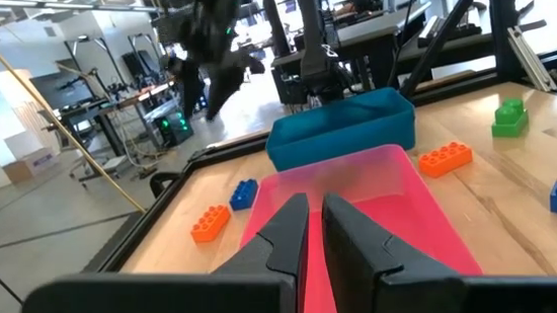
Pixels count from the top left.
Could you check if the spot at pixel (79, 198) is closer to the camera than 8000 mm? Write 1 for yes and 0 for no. 1
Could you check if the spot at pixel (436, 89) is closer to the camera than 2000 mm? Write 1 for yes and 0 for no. 1
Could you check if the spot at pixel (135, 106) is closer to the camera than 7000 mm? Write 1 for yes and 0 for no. 1
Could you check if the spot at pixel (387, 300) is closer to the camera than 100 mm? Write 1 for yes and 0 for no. 1
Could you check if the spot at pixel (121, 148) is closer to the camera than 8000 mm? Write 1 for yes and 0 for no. 1
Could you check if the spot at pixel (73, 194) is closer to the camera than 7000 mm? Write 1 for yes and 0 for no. 1
